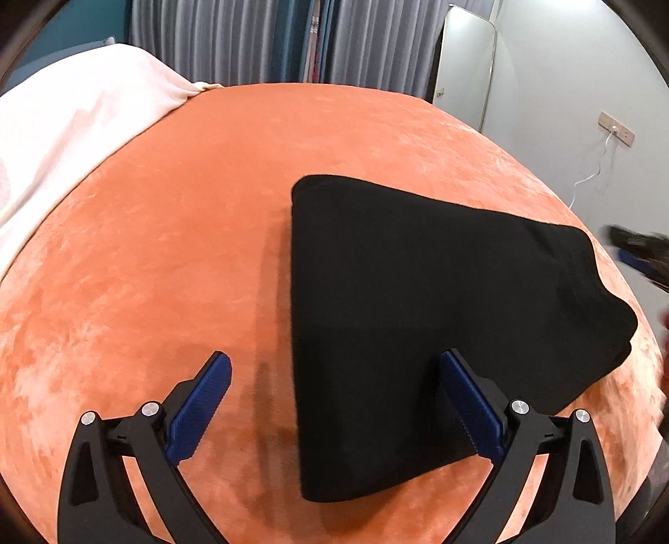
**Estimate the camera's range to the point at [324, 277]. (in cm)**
16.2 cm

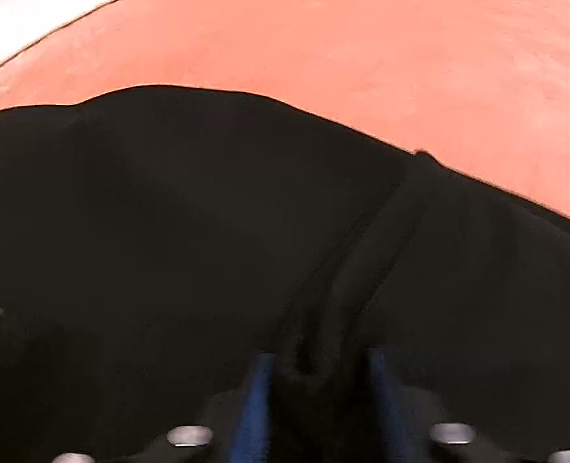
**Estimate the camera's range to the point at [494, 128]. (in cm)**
25.0 cm

